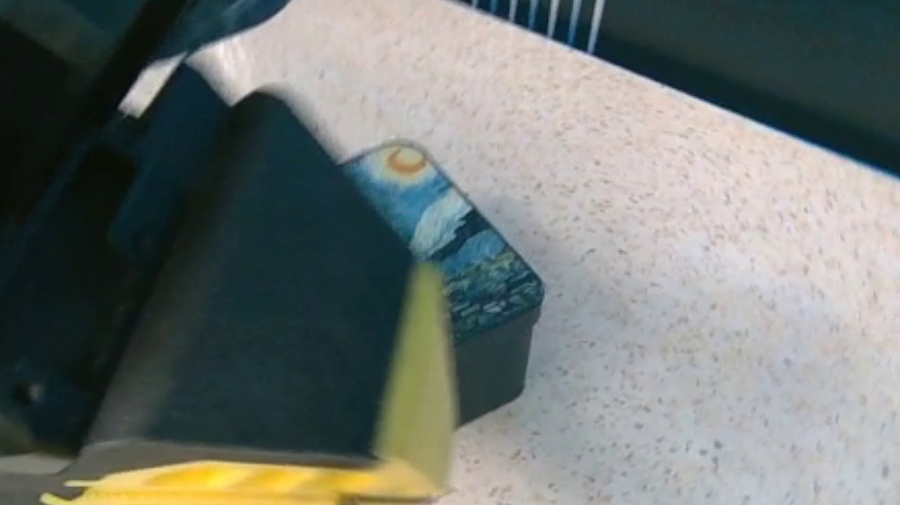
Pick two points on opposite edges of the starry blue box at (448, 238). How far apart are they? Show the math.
True size: about 14.0 cm
Opposite edges: (404, 141), (519, 391)
Size in the image = sqrt((519 - 404)^2 + (391 - 141)^2) = 275 px
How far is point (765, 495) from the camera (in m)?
0.373
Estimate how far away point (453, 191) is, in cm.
39.4
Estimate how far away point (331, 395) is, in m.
0.105
